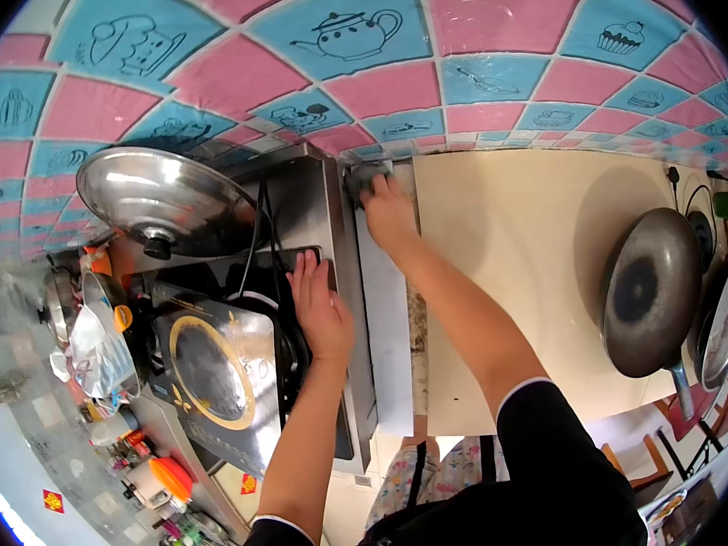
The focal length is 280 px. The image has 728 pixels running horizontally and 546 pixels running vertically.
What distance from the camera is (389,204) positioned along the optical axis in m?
0.412

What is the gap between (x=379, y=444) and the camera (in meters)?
1.409

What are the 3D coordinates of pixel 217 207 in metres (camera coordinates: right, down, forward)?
(-0.176, -0.080, 0.298)

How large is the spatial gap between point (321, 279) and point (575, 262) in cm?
45.8

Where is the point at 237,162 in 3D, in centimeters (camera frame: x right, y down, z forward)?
(-18.6, -16.4, 35.8)

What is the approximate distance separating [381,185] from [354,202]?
82 mm

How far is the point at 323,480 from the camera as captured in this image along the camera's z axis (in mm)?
288

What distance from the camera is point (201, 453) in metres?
0.789

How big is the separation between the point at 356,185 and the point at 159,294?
1.277ft

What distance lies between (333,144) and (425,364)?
1.465 feet

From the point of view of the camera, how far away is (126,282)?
2.131ft

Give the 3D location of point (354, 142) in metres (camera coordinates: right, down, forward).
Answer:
(-0.013, -0.188, 0.372)

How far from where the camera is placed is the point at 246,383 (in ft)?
1.155

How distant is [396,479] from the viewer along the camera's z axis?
0.534 meters

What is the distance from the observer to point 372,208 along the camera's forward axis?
421mm

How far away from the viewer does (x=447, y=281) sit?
1.166 ft
